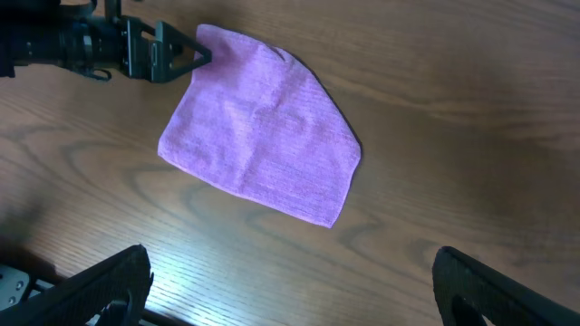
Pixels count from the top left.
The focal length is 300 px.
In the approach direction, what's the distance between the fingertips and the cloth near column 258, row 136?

about 34.0 centimeters

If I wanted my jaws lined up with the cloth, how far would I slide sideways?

4.5 centimeters left

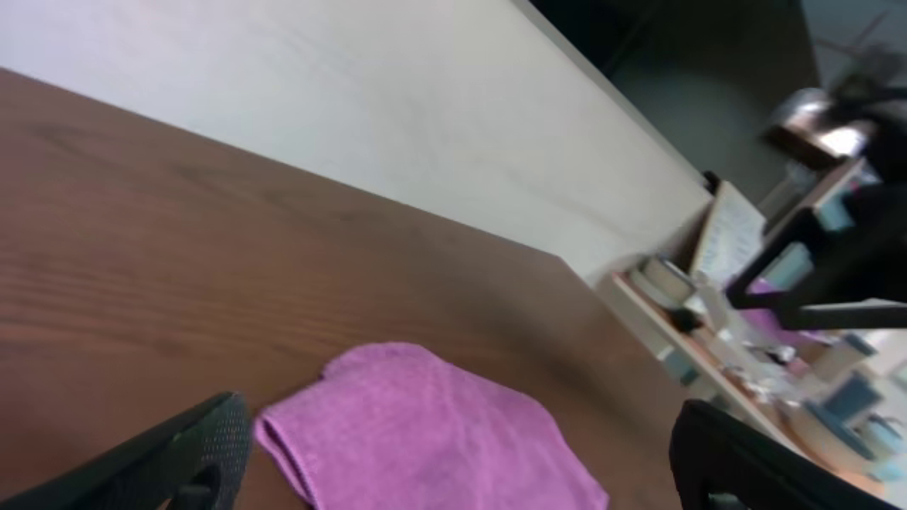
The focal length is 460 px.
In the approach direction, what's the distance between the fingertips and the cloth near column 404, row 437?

about 18.1 centimeters

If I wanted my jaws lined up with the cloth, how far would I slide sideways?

4.0 centimeters left

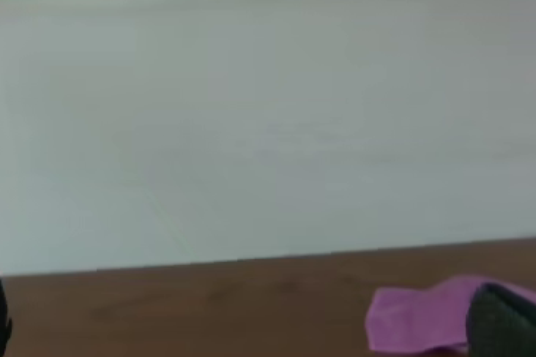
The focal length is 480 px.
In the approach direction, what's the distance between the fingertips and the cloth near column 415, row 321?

about 28.2 centimeters

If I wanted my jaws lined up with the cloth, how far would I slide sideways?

17.9 centimeters right

